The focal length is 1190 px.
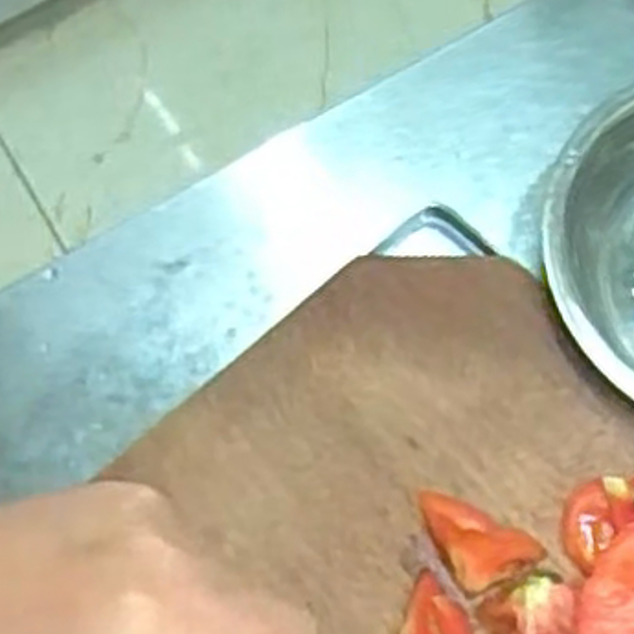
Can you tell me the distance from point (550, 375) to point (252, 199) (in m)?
0.175

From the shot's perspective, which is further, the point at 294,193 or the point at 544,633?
the point at 294,193

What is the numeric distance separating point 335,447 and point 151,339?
4.49 inches

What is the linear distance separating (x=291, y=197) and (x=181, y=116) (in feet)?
3.812

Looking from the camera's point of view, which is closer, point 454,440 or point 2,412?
point 454,440

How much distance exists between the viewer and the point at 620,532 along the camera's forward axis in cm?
45.7

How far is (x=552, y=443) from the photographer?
49.4 centimetres

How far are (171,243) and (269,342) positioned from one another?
87 millimetres

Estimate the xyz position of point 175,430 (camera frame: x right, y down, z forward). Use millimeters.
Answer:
(-58, 47, 520)

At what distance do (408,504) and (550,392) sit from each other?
7.5 centimetres

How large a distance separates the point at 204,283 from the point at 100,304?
0.163 ft

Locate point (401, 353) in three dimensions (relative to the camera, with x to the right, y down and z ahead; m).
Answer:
(0.037, 0.015, 0.516)

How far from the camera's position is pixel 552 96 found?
0.587 metres

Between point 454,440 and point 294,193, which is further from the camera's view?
point 294,193

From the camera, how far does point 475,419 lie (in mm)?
504

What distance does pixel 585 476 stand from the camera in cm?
48.7

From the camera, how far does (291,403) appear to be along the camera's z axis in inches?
20.18

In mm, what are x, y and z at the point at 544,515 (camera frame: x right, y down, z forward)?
(92, 80, 485)

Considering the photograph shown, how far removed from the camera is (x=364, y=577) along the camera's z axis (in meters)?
0.486

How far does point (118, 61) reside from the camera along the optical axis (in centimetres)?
156.7

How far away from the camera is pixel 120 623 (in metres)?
0.302
